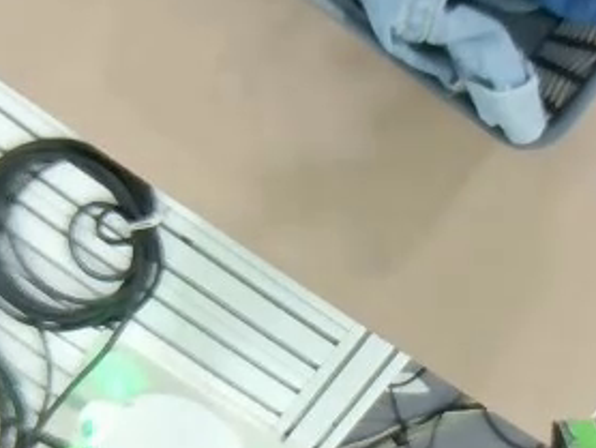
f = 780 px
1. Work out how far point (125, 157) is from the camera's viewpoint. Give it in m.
0.493 m
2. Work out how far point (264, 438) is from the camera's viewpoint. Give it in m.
0.695 m
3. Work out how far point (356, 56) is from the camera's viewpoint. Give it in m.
0.464 m
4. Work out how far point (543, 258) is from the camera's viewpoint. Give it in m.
0.485 m
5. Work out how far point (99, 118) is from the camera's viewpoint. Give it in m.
0.489 m
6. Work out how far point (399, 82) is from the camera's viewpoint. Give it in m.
0.466 m
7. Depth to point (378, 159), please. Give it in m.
0.479 m
